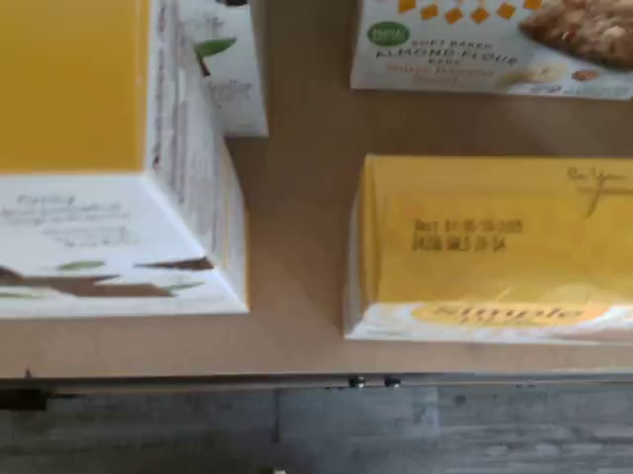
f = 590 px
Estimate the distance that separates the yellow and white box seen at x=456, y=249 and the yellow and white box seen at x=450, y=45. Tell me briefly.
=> It comes to 15.2 cm.
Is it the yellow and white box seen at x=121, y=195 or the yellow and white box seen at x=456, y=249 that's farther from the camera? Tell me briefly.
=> The yellow and white box seen at x=456, y=249 is further away.
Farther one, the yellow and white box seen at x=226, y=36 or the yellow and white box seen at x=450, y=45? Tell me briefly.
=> The yellow and white box seen at x=450, y=45 is further.
